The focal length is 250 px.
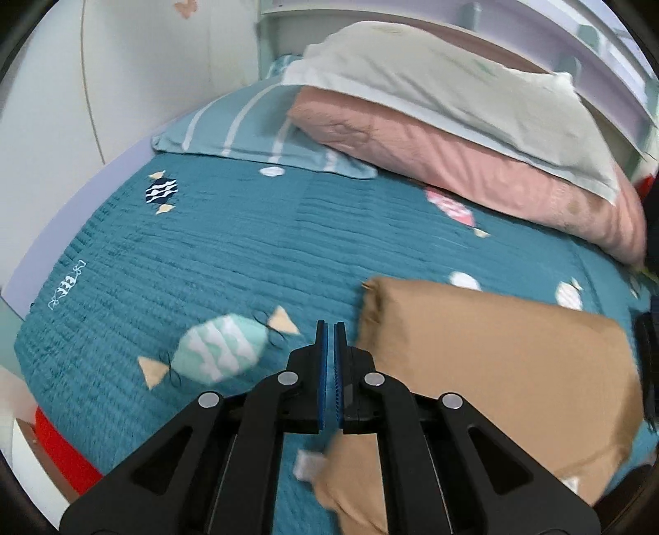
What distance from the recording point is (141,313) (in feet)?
0.740

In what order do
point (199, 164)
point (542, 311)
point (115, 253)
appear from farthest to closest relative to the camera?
1. point (199, 164)
2. point (115, 253)
3. point (542, 311)

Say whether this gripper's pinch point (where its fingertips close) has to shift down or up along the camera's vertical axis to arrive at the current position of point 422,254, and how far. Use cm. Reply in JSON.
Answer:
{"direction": "up", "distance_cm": 5.0}

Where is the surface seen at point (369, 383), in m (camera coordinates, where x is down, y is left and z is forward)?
(0.038, -0.013, 0.075)

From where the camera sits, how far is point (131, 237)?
294 mm

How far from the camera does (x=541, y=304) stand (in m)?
0.241

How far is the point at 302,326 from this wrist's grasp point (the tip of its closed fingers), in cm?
11.8

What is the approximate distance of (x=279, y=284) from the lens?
0.273 m

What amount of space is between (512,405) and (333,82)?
0.479 meters

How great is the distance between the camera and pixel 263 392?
0.226ft

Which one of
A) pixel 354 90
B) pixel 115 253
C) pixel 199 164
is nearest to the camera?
pixel 115 253

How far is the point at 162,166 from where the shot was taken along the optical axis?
1.376 ft

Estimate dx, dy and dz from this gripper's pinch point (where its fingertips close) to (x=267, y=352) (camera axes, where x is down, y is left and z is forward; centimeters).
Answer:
(4.5, 5.8, 9.0)

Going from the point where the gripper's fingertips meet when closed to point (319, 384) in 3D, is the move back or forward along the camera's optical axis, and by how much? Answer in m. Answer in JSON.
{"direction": "back", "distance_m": 0.052}

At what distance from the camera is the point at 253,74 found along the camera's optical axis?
70.9cm

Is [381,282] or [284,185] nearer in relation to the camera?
[381,282]

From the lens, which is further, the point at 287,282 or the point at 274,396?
the point at 287,282

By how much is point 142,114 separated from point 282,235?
454mm

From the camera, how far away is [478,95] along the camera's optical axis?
31.1cm

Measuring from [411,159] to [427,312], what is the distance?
282 millimetres

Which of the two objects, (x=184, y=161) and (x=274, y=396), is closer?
(x=274, y=396)

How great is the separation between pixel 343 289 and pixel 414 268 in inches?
3.89

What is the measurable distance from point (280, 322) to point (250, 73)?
0.916 metres

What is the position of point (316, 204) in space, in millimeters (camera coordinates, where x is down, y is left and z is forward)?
(-91, 19, 371)

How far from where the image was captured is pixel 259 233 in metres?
0.324

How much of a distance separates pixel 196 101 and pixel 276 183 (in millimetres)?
428

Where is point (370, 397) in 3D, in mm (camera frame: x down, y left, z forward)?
(42, -13, 72)
